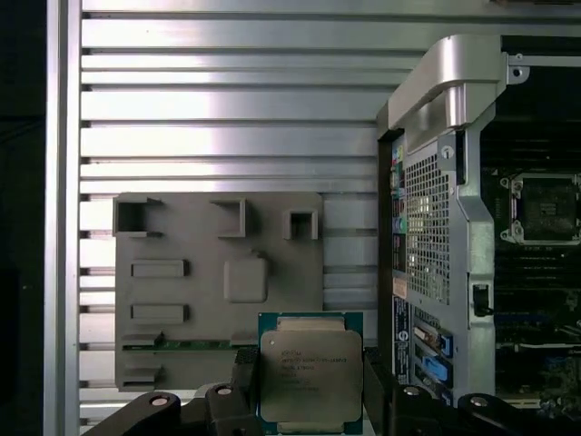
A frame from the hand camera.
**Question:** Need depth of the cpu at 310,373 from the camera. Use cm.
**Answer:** 15cm

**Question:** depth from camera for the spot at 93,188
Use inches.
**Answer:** 15in

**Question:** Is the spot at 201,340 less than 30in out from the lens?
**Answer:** yep

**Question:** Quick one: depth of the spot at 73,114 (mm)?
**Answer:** 387mm

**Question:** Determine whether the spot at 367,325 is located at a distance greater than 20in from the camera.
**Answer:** nope

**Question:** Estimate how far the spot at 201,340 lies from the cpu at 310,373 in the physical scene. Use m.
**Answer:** 0.26m

